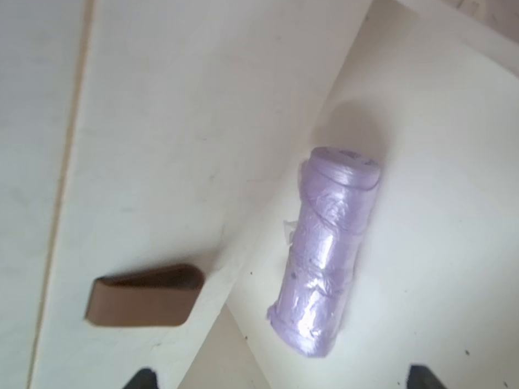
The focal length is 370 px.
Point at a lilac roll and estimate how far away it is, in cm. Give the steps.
Location: (340, 176)
Edges: (291, 244), (355, 259)
Apparent size = sqrt((355 - 291)**2 + (259 - 244)**2) = 66 px
True size ~ 3.3 cm
Depth = focal length * true size / apparent size = 370 * 3.3 / 66 = 18.5 cm
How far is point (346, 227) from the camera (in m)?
0.18
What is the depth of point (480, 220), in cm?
16.9
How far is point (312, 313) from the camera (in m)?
0.20
